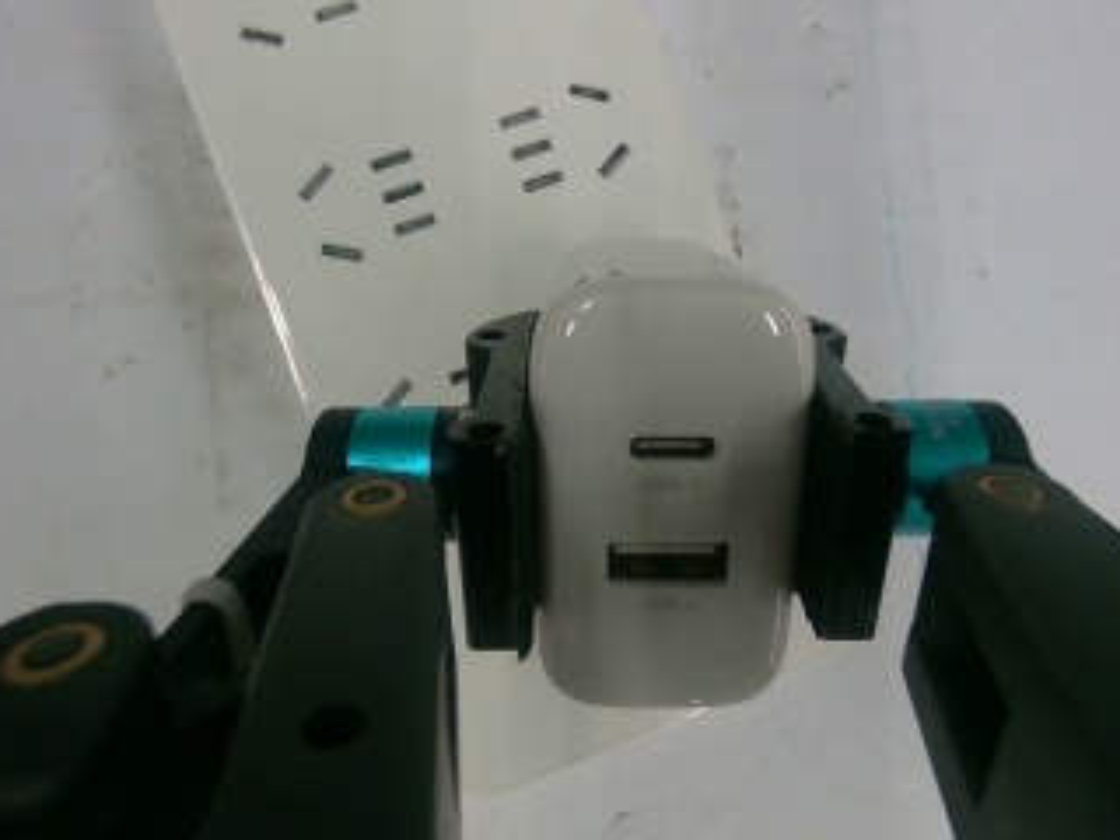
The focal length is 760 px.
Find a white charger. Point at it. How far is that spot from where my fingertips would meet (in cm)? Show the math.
Where the fingertips would meet: pixel (647, 463), depth ≈ 11.2 cm
White charger: pixel (673, 348), depth ≈ 8.6 cm
Ahead = object depth - fingertip depth = 8.6 - 11.2 = -2.6 cm
Right of the fingertips ≈ 0.1 cm
Down from the fingertips ≈ -1.5 cm
Total distance = sqrt(ahead^2 + right^2 + down^2) = sqrt((-2.6)^2 + 0.1^2 + (-1.5)^2) = 3.0 cm
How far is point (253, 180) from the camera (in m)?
0.138
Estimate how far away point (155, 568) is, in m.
0.163
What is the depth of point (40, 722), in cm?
4.8
